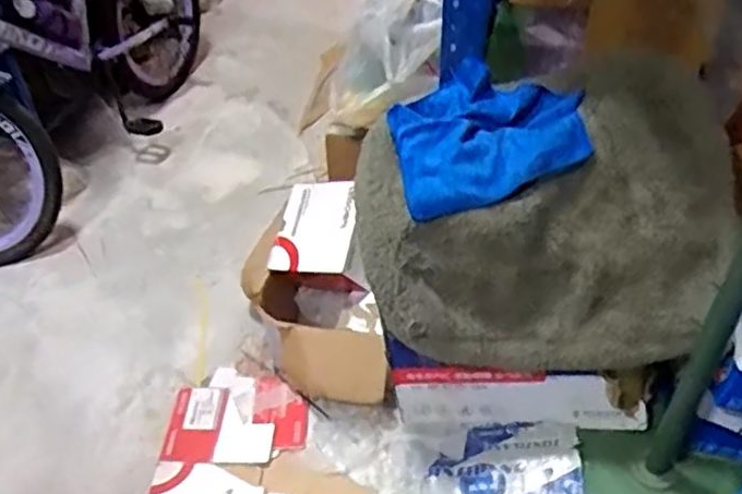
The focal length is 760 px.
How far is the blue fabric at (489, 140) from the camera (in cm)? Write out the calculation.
Edges: (392, 143), (583, 96)
Physical span ≈ 31.0 cm
Span in pixels = √((583 - 392)² + (143 - 96)²) = 197 px
Depth = focal length × physical span / span in pixels = 760 × 31.0 / 197 = 119.6 cm
